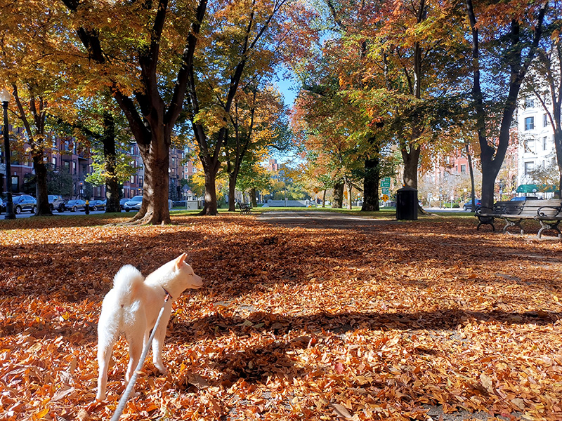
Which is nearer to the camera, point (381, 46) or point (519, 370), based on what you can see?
point (519, 370)

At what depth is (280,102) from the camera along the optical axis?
103 feet

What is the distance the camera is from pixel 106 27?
37.2 feet

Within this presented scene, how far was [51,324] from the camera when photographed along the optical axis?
3797 mm

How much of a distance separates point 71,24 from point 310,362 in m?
12.1

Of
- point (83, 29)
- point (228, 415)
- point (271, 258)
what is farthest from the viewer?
point (83, 29)

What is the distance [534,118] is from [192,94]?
4897cm

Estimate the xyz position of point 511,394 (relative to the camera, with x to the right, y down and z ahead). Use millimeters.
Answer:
(1582, 1264, 2404)

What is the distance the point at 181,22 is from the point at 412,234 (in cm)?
1147

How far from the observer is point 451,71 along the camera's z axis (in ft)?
53.8

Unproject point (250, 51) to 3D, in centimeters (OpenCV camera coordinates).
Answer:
(-162, -842, 1856)

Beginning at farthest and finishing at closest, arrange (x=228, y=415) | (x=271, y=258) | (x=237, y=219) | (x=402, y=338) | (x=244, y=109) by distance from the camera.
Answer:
(x=244, y=109)
(x=237, y=219)
(x=271, y=258)
(x=402, y=338)
(x=228, y=415)

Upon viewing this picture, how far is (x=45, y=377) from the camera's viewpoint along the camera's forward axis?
8.65ft

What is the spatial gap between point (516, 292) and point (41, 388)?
5.51 meters

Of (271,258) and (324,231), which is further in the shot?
(324,231)

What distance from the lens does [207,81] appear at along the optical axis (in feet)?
66.1

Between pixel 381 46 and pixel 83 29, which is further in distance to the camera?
pixel 381 46

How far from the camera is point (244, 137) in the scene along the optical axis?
29000mm

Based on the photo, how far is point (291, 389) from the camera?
254 centimetres

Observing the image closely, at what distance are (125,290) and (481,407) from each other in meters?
2.41

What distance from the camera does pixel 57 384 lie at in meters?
2.56

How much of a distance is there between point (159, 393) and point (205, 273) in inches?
146

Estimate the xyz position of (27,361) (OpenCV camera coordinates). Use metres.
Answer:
(-2.06, 1.22, 2.85)
